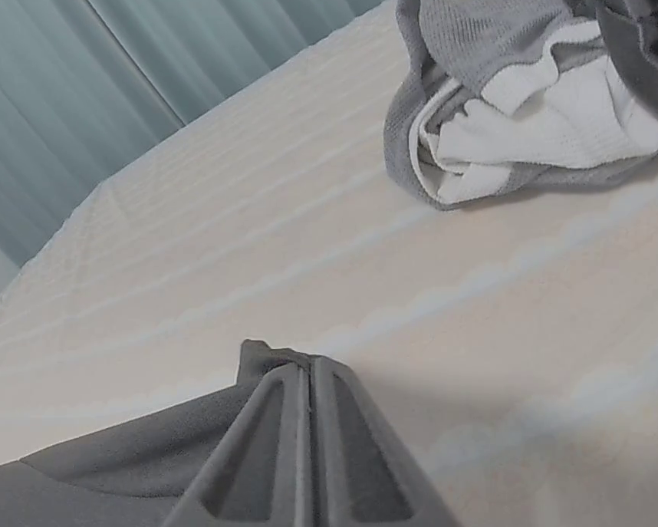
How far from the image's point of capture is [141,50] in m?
1.230

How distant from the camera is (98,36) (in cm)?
115.7

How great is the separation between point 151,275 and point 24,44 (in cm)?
146.1

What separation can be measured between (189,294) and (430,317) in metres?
0.242

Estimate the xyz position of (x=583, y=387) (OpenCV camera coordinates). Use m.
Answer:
(0.097, 0.052, 0.142)

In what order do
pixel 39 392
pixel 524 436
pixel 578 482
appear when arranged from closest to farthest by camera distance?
pixel 578 482, pixel 524 436, pixel 39 392

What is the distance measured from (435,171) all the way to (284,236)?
152 mm

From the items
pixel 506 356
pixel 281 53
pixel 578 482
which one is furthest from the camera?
pixel 281 53

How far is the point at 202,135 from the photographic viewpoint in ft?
2.946

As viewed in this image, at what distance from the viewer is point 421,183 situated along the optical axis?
0.797 feet

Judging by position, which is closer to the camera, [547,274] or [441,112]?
[547,274]

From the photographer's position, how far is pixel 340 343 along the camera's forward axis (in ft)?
0.746

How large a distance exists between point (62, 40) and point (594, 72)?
1.674 metres

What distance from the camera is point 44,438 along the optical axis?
321 millimetres

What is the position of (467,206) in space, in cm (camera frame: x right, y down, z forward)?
(8.7, -3.3, 24.2)

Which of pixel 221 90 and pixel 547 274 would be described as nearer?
pixel 547 274

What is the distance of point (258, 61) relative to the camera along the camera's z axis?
1.298 metres

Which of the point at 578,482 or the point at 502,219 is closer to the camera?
the point at 578,482

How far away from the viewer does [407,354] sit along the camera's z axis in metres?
0.199

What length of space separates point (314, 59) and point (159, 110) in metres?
0.867

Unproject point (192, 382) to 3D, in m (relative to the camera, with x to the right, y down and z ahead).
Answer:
(-0.094, 0.086, 0.274)

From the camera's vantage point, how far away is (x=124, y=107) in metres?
1.365

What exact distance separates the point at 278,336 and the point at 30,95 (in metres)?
1.734
